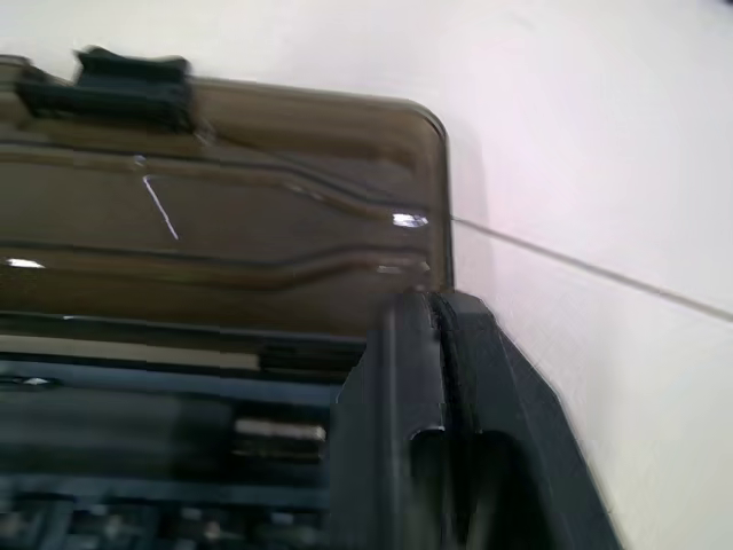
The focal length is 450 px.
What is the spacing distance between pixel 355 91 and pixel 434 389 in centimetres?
13.5

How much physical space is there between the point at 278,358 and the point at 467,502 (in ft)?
0.20

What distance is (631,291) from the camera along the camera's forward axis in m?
0.14

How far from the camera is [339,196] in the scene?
0.14 metres

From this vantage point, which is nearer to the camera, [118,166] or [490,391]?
[490,391]

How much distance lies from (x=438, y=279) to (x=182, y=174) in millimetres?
85

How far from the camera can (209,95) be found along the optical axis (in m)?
0.15

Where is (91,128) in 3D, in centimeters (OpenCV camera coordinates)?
(-8.9, -4.8, 14.6)

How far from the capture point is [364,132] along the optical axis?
0.15 m

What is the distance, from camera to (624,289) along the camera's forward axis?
0.14 meters

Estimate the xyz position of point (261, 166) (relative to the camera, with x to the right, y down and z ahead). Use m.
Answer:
(-0.033, -0.035, 0.146)

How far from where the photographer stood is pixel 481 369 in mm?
64

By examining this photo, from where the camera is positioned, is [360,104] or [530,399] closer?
[530,399]

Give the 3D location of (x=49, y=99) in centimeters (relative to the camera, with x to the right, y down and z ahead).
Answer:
(-10.0, -5.7, 14.2)

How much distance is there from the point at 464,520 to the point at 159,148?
138 mm

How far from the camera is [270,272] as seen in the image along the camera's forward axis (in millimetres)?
129

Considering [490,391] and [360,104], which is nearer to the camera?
[490,391]

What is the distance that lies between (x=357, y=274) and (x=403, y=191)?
0.111 feet

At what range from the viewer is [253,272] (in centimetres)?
12.8

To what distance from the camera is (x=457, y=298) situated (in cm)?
8.2
